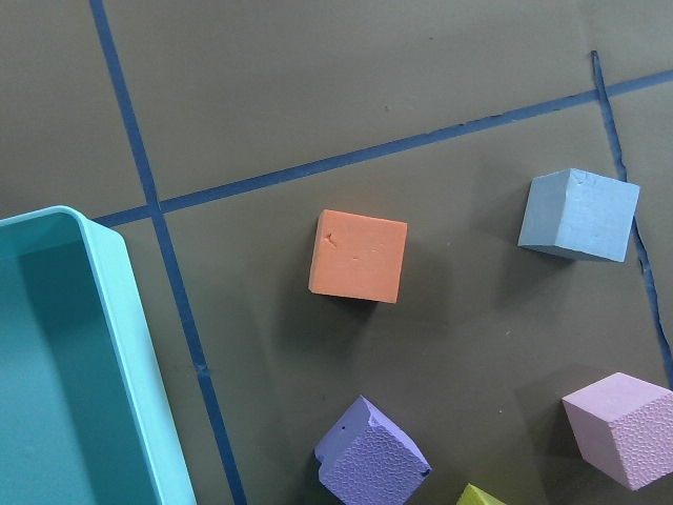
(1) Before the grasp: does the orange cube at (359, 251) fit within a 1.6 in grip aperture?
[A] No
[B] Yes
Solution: [A] No
